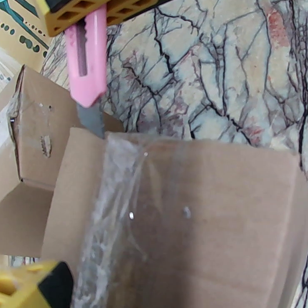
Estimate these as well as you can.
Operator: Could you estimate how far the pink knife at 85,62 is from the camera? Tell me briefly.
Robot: About 13 centimeters.
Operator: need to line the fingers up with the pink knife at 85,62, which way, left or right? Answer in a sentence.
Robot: I'd say left.
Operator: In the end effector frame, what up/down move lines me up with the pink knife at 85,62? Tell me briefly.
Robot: 6 centimeters up in the tool frame.
